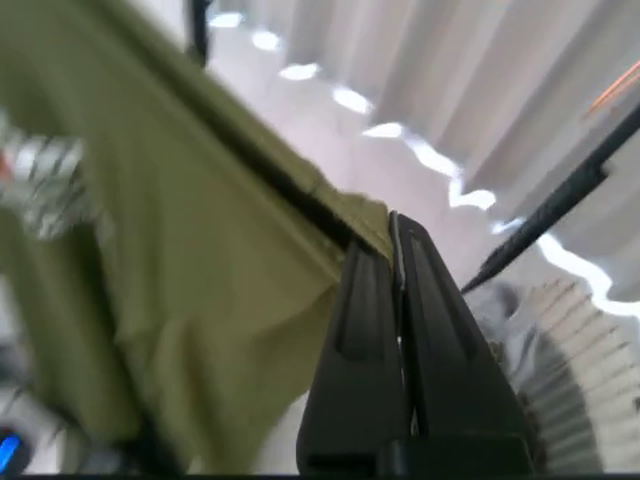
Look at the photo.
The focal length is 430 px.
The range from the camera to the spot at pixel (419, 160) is 156.6 cm.
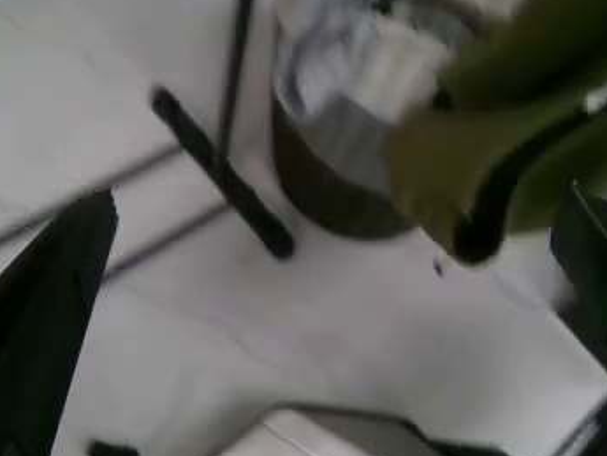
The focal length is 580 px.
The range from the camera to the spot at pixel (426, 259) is 104.8 cm.
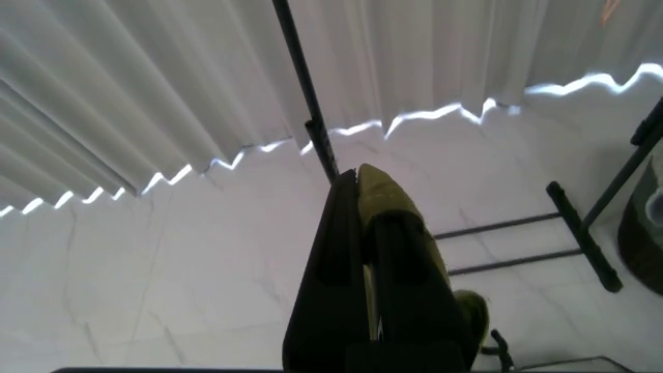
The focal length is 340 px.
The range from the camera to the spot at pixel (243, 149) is 174.0 cm.
